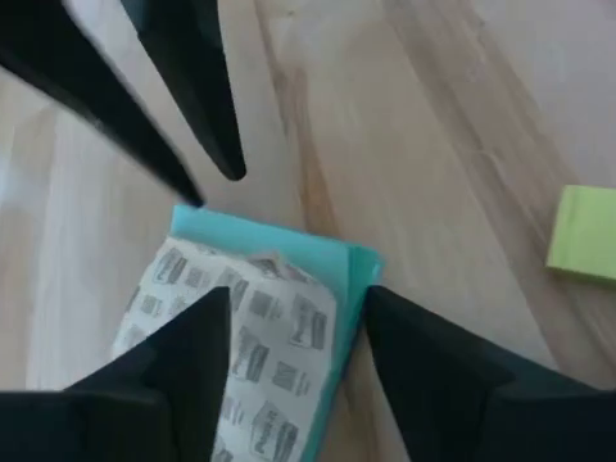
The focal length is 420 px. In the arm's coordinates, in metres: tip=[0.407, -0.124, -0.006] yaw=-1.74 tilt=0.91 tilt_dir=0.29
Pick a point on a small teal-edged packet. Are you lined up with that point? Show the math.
Small teal-edged packet: at (248, 320)
Going straight down, the gripper lands at: (301, 308)
Gap right in the image ≈ -0.010 m
Gap up in the image ≈ -0.004 m
Image right, in the arm's axes = (cos(yaw), sin(yaw)) = (cos(-1.74), sin(-1.74)) = (-0.168, -0.986)
Image up, in the arm's axes = (-sin(yaw), cos(yaw)) = (0.986, -0.168)
Move = gap right × image right + gap up × image up = -0.010 × (-0.168, -0.986) + (-0.004) × (0.986, -0.168) = (-0.002, 0.011) m
Target = tip + move = (0.407, -0.124) + (-0.002, 0.011) = (0.405, -0.113) m
Distance to move = √((-0.002)² + 0.011²) = 0.011 m
Lined up (within 0.02 m)? 0.011 < 0.02, so yes
